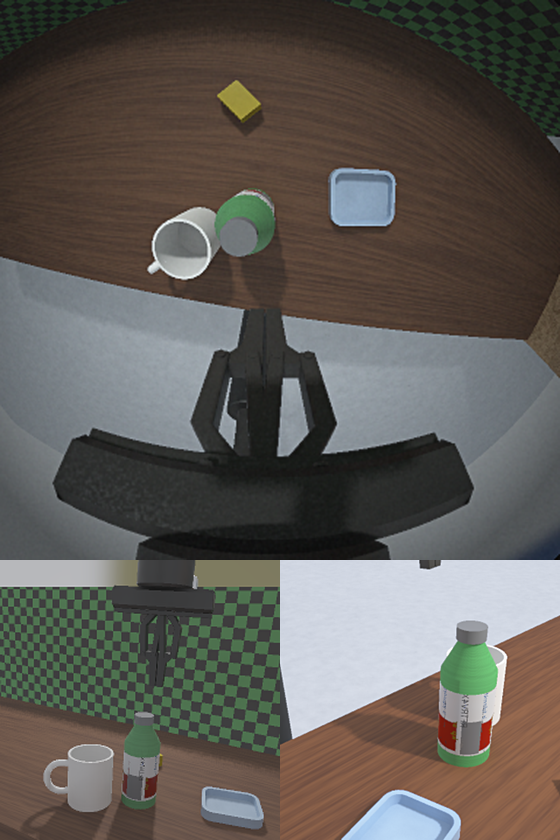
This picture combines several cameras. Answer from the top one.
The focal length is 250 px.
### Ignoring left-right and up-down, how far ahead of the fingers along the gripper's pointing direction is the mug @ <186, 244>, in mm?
The axial distance from the jaws to the mug @ <186, 244> is 200 mm.

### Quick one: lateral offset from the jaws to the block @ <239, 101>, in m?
Laterally, the block @ <239, 101> lies away from the gripper tips by 0.032 m to the left.

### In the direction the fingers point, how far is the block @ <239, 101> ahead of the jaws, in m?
Moving straight along its axis, the tool tip reaches the level of the block @ <239, 101> after 0.187 m.

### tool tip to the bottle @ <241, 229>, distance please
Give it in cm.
From the end effector fingertips to the bottle @ <241, 229> it is 7.1 cm.

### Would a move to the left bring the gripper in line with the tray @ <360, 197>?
no

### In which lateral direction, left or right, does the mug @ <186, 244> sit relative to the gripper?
To center on the mug @ <186, 244>, the arm must translate left.

